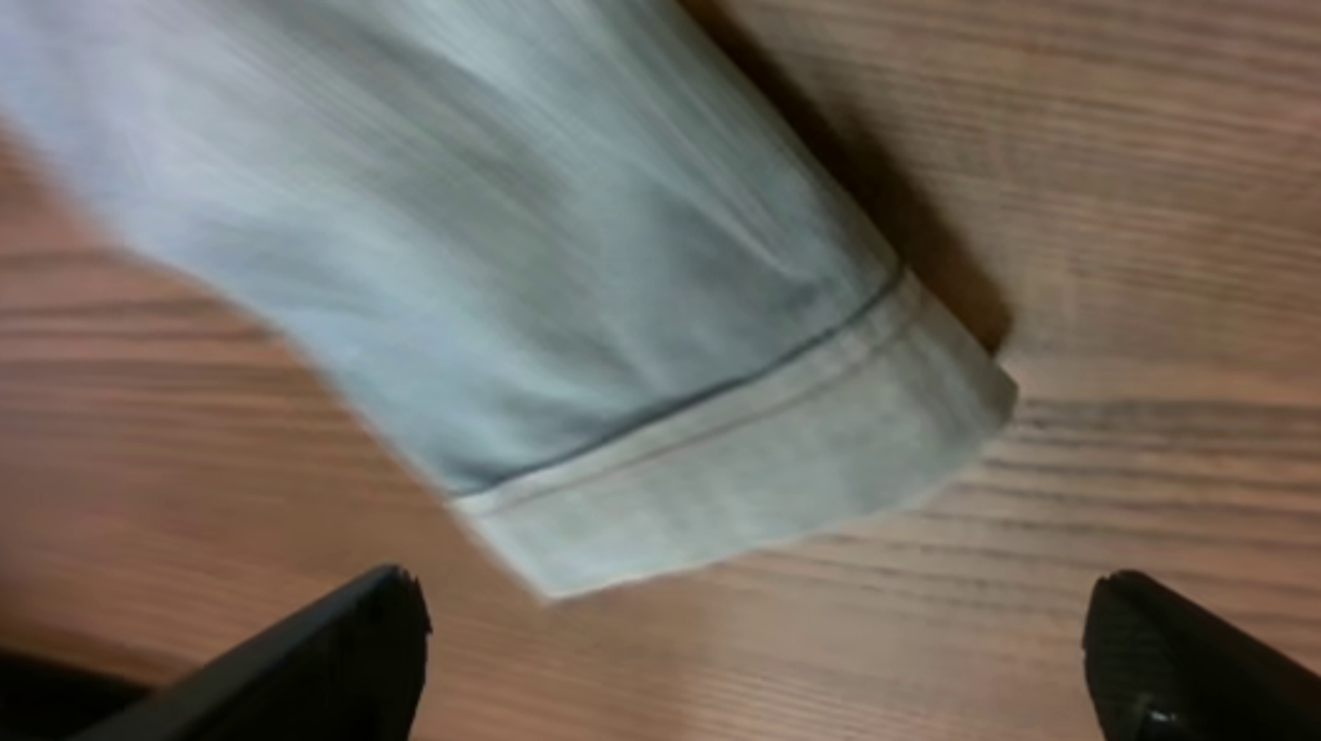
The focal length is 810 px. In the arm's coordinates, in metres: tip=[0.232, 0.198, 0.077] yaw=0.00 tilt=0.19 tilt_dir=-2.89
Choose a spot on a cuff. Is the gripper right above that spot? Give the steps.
Cuff: at (824, 443)
Where the gripper would land: (818, 356)
Gap right in the picture ≈ 0.002 m
Gap up in the picture ≈ -0.017 m
Picture right, in the arm's axes = (cos(yaw), sin(yaw)) = (cos(0.00), sin(0.00)) = (1.000, 0.000)
Picture up, in the arm's axes = (-sin(yaw), cos(yaw)) = (0.000, 1.000)
Move = gap right * picture right + gap up * picture up = 0.002 * (1.000, 0.000) + (-0.017) * (0.000, 1.000) = (0.002, -0.017) m
Target = tip + move = (0.232, 0.198) + (0.002, -0.017) = (0.234, 0.181) m
Distance to move = sqrt(0.002^2 + (-0.017)^2) = 0.017 m
Lined up (within 0.02 m)? 0.017 < 0.02, so yes
